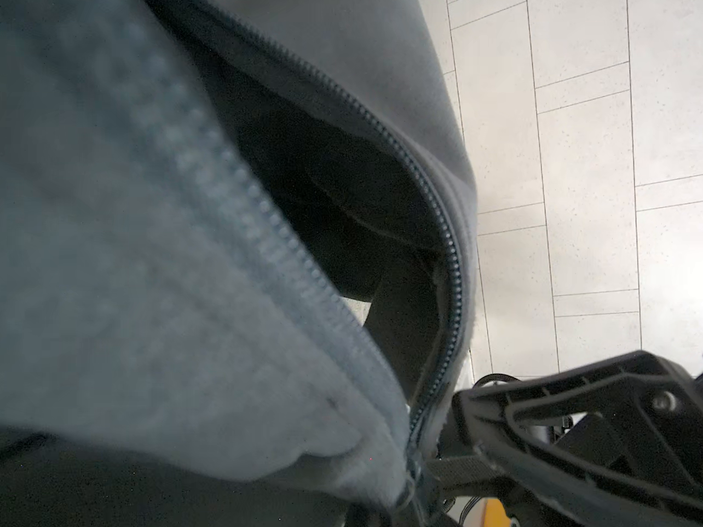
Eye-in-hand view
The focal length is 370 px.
The depth of the surface at (663, 258) is 21.7 inches.
The depth of the surface at (683, 48) is 20.0 inches.
The depth of the surface at (674, 113) is 20.5 inches.
The depth of the surface at (526, 217) is 25.2 inches.
